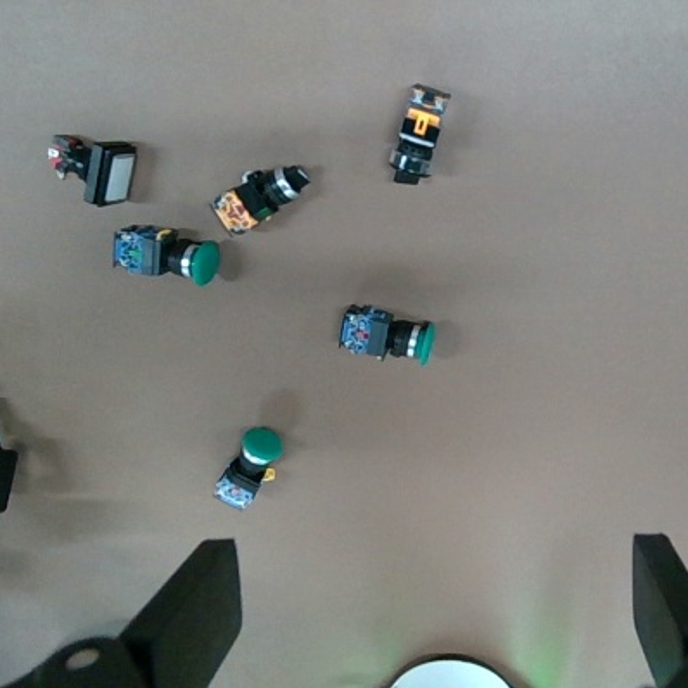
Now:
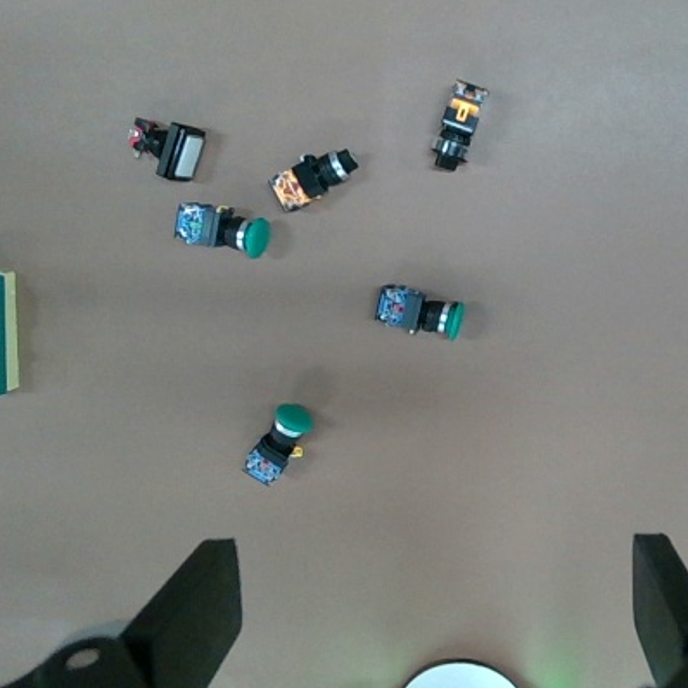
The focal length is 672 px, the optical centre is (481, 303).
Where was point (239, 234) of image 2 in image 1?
[184, 261]
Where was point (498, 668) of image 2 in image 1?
[486, 662]
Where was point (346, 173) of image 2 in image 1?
[295, 192]
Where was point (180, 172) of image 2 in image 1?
[111, 195]
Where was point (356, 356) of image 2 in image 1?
[324, 379]
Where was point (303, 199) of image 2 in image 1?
[250, 223]
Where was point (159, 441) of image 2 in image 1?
[127, 466]
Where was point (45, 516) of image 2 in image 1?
[20, 538]
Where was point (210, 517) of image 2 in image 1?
[185, 537]
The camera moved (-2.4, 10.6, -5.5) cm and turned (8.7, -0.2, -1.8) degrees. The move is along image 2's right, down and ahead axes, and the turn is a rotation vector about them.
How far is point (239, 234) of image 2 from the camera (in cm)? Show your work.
In image 1: (184, 261)
Lens distortion: small
Without the rotation = (184, 261) rotated by (-8.7, 0.2, 1.8) degrees = (186, 354)
Shift in y = 354 - 234 = 120 px
Pixels from centre = 354 - 303 = 51 px
Depth = (focal length * move down - pixels from centre * move ahead) / shift = (672 * 10.6 - 51 * (-5.5)) / 120 = (7123.2 - (-280.5)) / 120 = 7403.7 / 120 = 61.7 cm
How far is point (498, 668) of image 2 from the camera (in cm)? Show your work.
In image 1: (486, 662)
Lens distortion: small
Without the rotation = (486, 662) rotated by (-8.7, 0.2, 1.8) degrees = (475, 806)
Shift in y = 806 - 668 = 138 px
Pixels from centre = 806 - 303 = 503 px
Depth = (focal length * move down - pixels from centre * move ahead) / shift = (672 * 10.6 - 503 * (-5.5)) / 138 = (7123.2 - (-2766.5)) / 138 = 9889.7 / 138 = 71.7 cm
